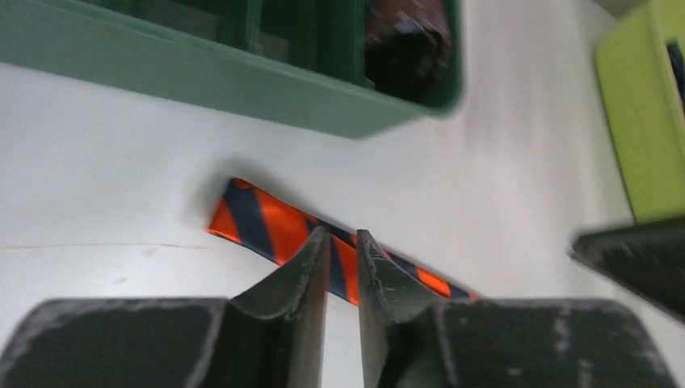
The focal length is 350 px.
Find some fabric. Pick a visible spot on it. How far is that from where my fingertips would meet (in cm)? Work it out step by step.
Where the fingertips would meet: at (339, 236), depth ≈ 14.9 cm
Fabric: at (407, 36), depth ≈ 19.6 cm
Forward = object depth - fingertip depth = 19.6 - 14.9 = 4.7 cm
Right of the fingertips ≈ 3.8 cm
Down from the fingertips ≈ -10.7 cm
Distance = √(forward² + right² + down²) = √(4.7² + 3.8² + (-10.7)²) = 12.3 cm
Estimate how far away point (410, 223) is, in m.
0.279
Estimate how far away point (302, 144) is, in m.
0.242
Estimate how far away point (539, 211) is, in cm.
37.0
